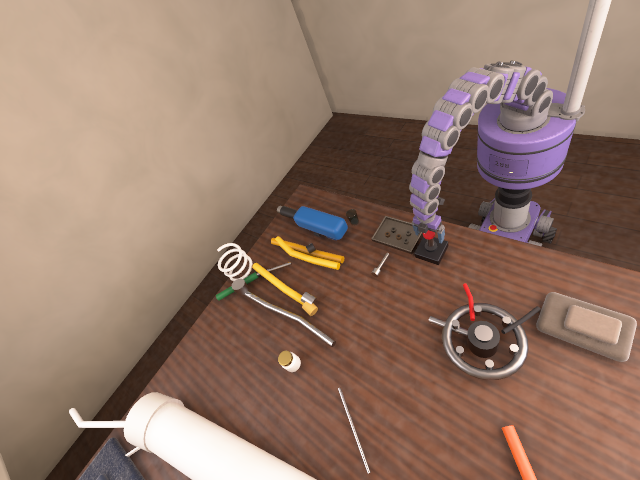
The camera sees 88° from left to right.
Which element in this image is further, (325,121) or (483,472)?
(325,121)

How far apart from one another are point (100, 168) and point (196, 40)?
1096 millimetres

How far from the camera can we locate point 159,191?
240.9 cm

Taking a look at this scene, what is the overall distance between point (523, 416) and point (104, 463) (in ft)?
5.410

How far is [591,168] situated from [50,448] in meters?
4.232

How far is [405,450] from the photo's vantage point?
43.54 inches

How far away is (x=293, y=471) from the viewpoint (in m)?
1.073

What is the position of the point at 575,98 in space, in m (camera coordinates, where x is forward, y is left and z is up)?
(1.173, -0.905, 0.501)

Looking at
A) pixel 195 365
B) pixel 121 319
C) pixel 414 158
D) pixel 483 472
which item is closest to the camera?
pixel 483 472

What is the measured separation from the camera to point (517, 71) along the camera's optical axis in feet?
3.450

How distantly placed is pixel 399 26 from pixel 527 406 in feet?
8.626

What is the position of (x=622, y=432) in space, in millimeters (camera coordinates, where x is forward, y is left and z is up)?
(953, -870, -554)

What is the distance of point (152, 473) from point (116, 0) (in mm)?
2432

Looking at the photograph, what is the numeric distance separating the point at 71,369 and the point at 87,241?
3.028 feet

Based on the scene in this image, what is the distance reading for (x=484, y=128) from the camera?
134.6 centimetres

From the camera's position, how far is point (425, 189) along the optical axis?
1.125m

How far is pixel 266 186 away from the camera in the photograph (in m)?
3.222

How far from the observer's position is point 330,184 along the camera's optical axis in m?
3.075

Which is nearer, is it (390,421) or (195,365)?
(390,421)

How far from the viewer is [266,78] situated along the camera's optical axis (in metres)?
2.856

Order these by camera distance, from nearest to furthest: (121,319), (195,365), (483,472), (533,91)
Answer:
(483,472), (533,91), (195,365), (121,319)

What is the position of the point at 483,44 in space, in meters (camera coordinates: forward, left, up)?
(2.322, -1.145, 1.370)

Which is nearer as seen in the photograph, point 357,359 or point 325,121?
point 357,359
